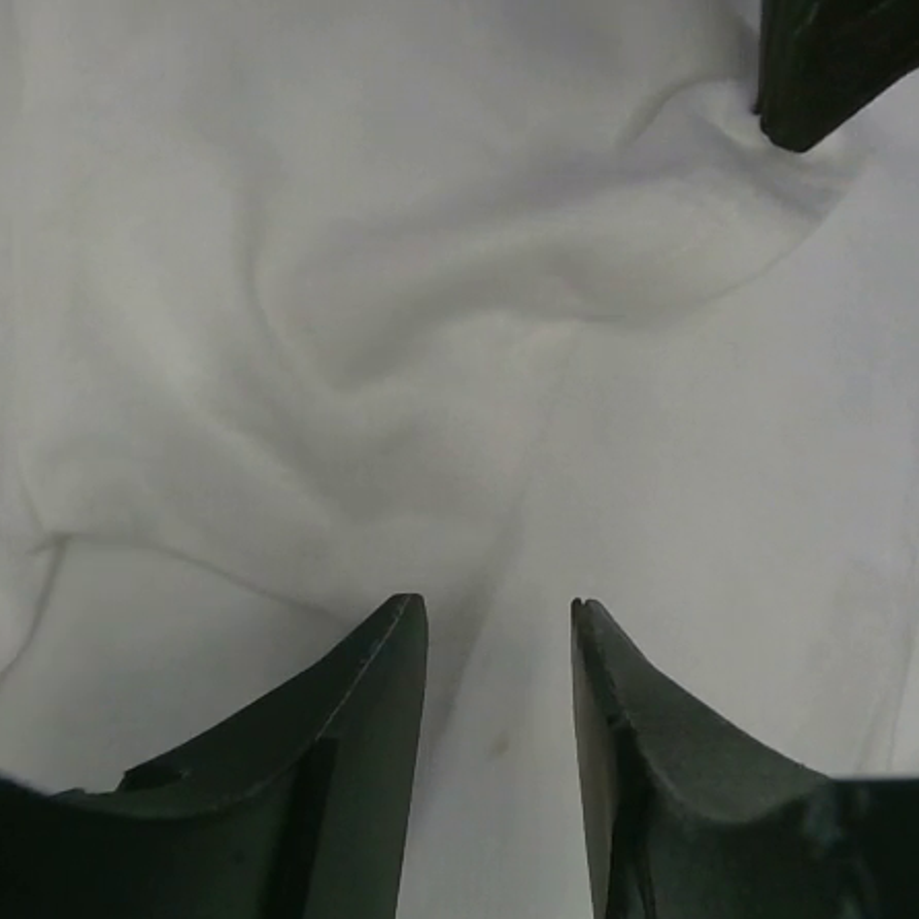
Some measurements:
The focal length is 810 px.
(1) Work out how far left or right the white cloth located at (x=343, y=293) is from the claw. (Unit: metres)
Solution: left 0.031
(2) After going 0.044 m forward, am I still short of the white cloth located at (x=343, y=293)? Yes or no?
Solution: Yes
